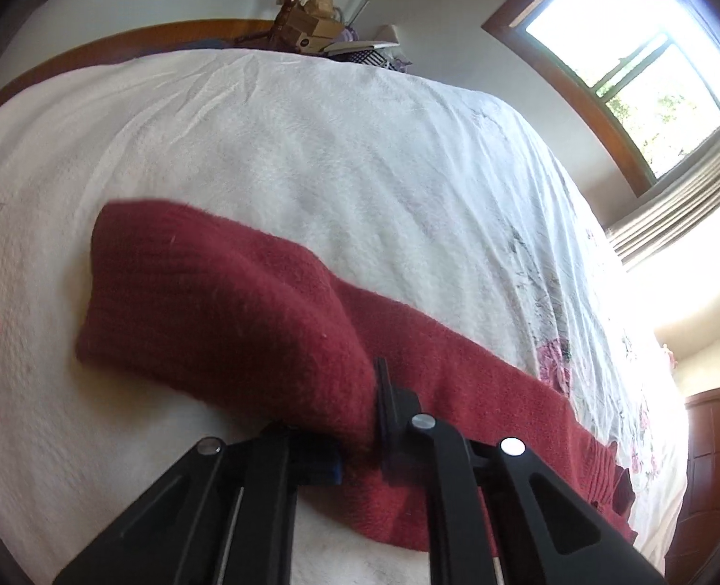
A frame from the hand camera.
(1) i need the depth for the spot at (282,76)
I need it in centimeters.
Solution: 26.9cm.
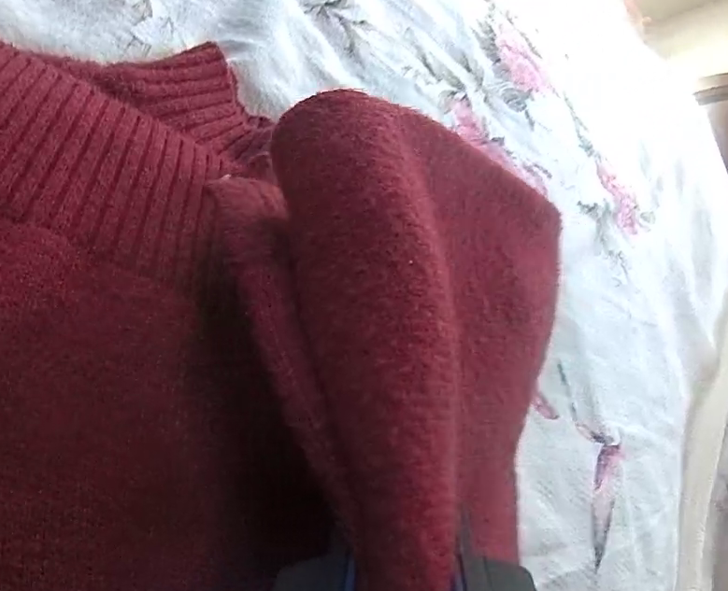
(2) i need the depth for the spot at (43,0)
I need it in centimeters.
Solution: 18.7cm.
